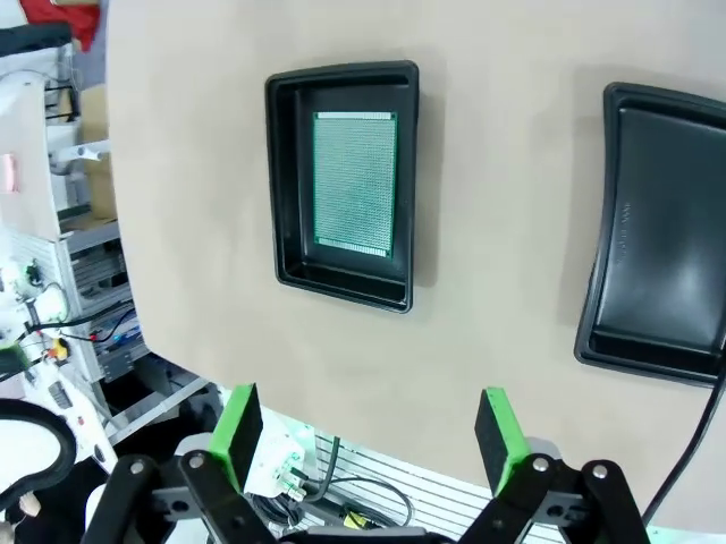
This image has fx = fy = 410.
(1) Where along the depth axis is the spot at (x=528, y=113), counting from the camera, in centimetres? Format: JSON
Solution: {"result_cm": 25.0}
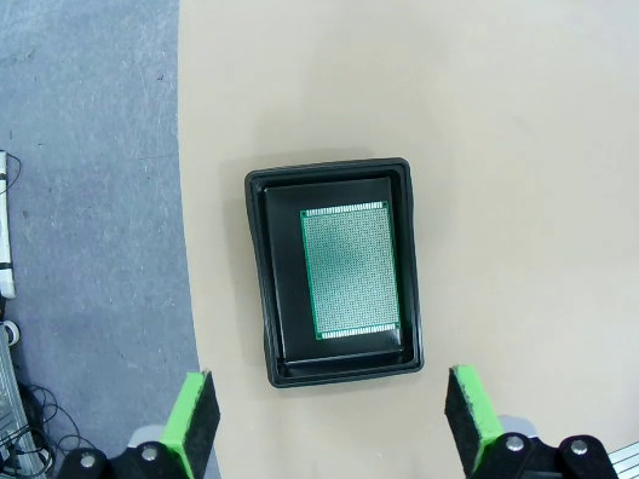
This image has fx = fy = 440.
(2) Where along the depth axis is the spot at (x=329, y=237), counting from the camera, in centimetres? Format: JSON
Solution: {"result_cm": 39.0}
